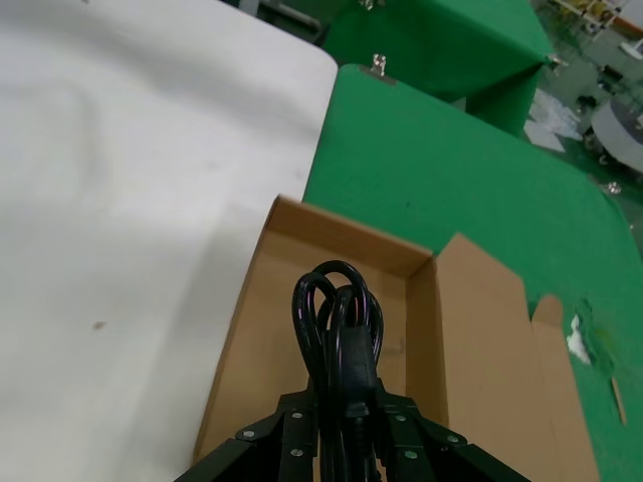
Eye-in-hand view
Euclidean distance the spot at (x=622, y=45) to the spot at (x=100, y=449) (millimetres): 6282
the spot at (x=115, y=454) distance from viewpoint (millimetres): 264
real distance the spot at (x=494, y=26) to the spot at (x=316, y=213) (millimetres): 1015
